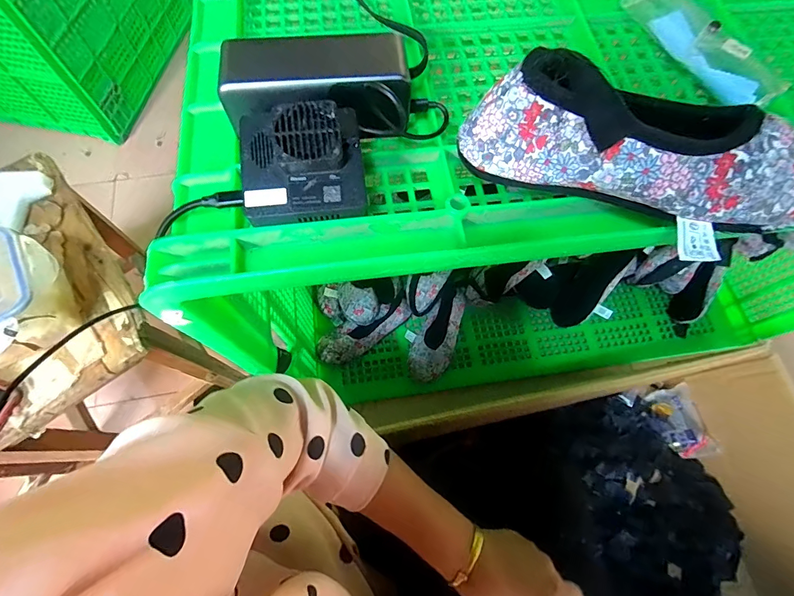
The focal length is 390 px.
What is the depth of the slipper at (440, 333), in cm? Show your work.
Edge pixels: (439, 273), (438, 377)
Actual size parallel to the image plane ≈ 23.0 cm
Size in the image = √((439 - 438)² + (377 - 273)²) = 104 px
Distance from the camera = focal length · actual size / size in the image = 390 · 23.0 / 104 = 86.2 cm
